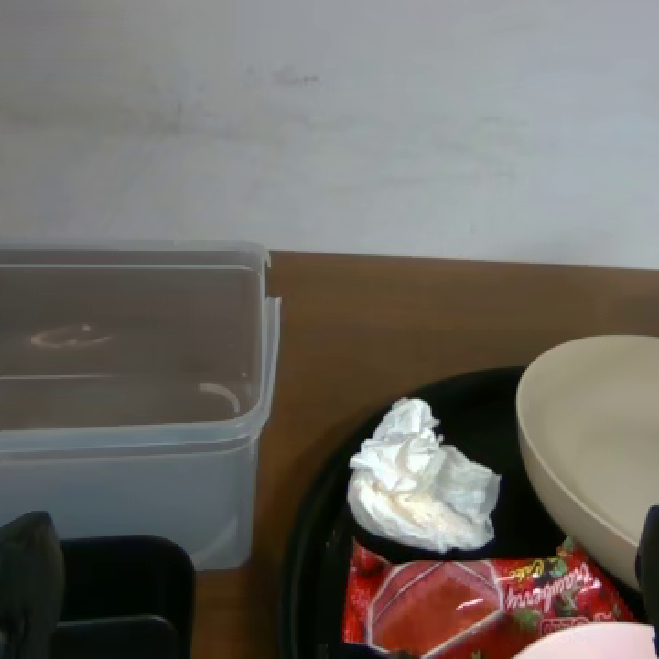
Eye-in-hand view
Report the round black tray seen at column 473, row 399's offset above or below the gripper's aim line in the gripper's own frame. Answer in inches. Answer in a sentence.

The up/down offset of the round black tray seen at column 473, row 399 from the tool axis, in the gripper's own frame, is 6.0 inches down.

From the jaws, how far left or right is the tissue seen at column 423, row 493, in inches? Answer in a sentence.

For the fingers to line up with the tissue seen at column 423, row 493, the hand should shift 1.3 inches right.

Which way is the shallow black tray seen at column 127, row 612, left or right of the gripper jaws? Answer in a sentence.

To bring the tool in line with the shallow black tray seen at column 127, row 612, nudge it left.

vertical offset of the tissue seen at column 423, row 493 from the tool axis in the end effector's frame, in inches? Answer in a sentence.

In the gripper's frame, the vertical correction needed to align with the tissue seen at column 423, row 493 is 5.2 inches down.

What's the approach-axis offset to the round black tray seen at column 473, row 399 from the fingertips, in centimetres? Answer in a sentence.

The approach depth from the fingertips to the round black tray seen at column 473, row 399 is about 27.7 centimetres.

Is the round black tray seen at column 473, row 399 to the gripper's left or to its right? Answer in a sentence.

Relative to the end effector, the round black tray seen at column 473, row 399 falls on the right.

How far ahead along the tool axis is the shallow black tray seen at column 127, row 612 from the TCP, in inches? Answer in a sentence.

The approach depth from the fingertips to the shallow black tray seen at column 127, row 612 is about 4.2 inches.

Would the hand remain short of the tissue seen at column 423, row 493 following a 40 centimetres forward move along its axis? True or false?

False.

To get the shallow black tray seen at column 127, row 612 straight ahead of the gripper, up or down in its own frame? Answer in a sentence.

To aim directly at the shallow black tray seen at column 127, row 612, the end effector must shift, in its own frame, down.

